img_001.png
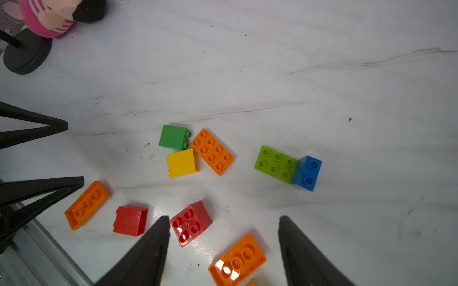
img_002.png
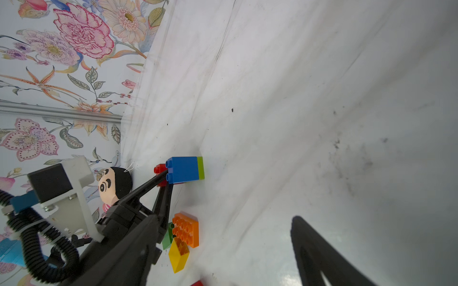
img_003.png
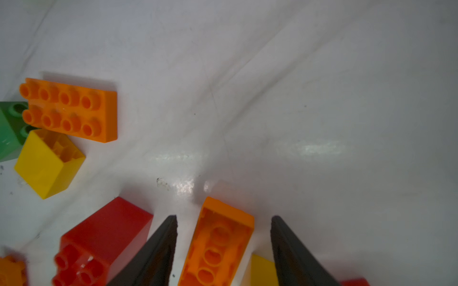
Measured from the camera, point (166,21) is 9.2 centimeters away.
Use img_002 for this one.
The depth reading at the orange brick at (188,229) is 23.2 centimeters.
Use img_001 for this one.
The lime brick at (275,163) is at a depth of 21.1 centimeters.
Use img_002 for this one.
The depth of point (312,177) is 12.5 centimeters.
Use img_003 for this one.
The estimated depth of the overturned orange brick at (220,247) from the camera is 9.5 centimeters.
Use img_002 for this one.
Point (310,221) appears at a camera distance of 12.4 centimeters.
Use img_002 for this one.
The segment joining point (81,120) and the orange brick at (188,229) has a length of 85.5 centimeters.
